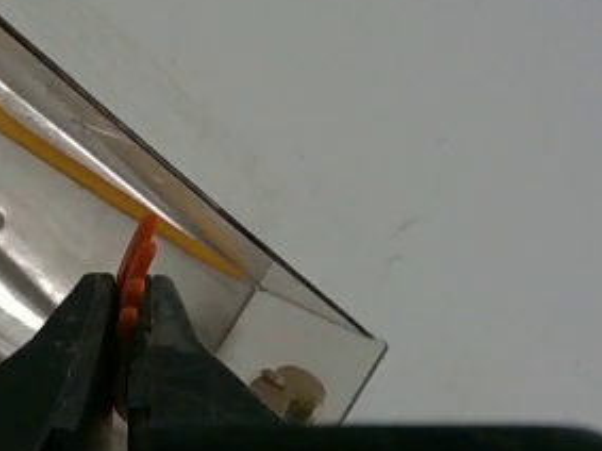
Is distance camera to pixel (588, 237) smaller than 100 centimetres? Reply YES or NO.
YES
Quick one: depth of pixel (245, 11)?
29.1 centimetres
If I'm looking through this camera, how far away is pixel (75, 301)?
12.3 centimetres
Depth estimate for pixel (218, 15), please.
28.4 centimetres
